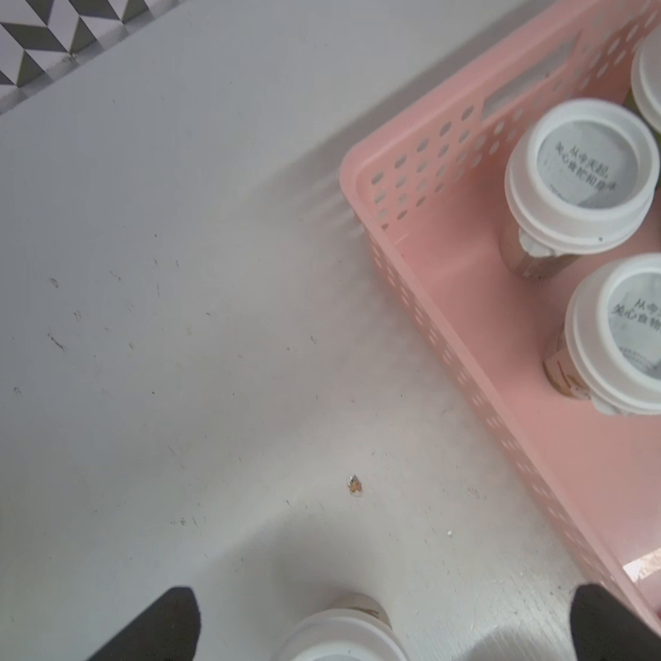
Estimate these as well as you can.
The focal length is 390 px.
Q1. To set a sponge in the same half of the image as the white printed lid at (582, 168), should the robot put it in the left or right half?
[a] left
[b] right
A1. b

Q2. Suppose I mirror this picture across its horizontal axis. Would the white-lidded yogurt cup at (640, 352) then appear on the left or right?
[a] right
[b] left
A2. a

